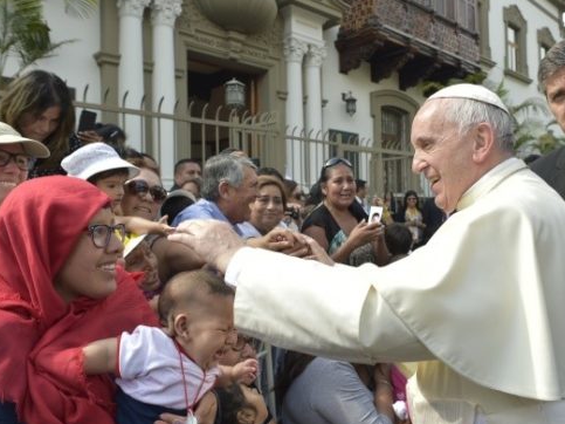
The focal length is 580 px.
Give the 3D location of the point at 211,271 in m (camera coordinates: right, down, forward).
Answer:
(-0.27, 0.22, 2.26)

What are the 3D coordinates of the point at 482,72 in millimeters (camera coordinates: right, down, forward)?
(5941, -4155, 16882)

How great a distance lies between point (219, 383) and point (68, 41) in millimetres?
7116

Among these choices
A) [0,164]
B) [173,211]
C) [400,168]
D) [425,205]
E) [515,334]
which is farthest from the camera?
[400,168]

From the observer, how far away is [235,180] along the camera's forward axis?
383 centimetres

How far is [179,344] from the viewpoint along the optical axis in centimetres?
209

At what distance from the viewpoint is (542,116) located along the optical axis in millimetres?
19948

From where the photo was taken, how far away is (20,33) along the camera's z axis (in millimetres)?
6682

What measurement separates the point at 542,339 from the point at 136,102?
867cm

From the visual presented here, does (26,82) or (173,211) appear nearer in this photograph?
(26,82)

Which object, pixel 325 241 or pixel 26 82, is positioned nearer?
pixel 26 82

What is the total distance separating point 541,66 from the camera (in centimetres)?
245

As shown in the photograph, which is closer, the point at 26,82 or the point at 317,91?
the point at 26,82

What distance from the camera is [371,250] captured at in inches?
166

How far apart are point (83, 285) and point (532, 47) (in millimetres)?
22491

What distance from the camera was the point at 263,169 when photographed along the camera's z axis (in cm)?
484

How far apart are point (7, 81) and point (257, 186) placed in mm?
5089

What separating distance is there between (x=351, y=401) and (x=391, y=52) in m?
12.1

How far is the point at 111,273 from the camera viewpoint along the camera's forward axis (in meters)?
1.90

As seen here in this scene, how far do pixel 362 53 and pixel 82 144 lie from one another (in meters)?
10.1

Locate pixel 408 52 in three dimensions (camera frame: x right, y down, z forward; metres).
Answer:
(3.00, -3.80, 13.65)

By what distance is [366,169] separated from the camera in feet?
34.4

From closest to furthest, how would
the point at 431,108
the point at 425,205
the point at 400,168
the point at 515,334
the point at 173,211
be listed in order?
the point at 515,334 < the point at 431,108 < the point at 173,211 < the point at 425,205 < the point at 400,168
